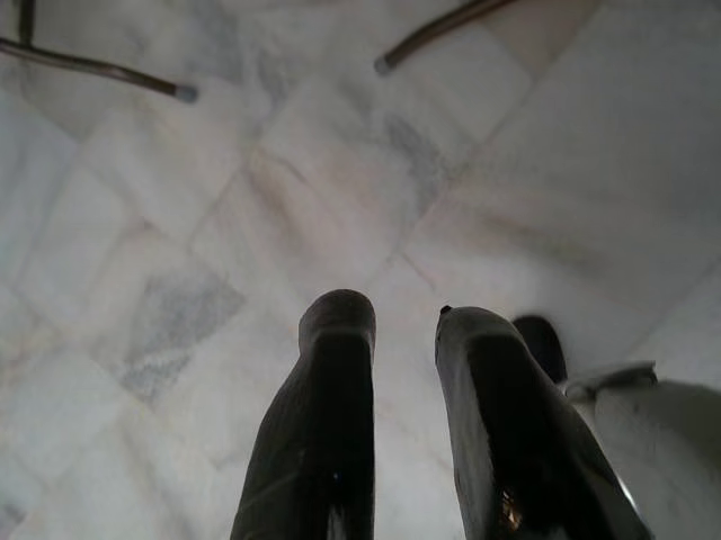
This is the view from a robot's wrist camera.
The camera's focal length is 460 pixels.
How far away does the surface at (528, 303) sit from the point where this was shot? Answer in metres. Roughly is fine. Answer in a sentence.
Seen from the camera, the surface at (528, 303) lies at a depth of 0.63 m.
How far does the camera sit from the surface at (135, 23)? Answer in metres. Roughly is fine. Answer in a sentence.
The surface at (135, 23) lies at roughly 0.81 m from the camera.
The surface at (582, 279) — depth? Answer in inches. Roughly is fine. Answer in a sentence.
The surface at (582, 279) appears at a camera distance of 24 in.
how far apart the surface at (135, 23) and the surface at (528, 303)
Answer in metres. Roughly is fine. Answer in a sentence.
A string stretched from the surface at (135, 23) to the surface at (528, 303) would measure 0.82 m.
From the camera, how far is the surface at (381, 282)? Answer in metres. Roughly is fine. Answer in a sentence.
Relative to the camera, the surface at (381, 282) sits at a depth of 0.67 m.
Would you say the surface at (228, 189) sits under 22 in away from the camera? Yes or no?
No.
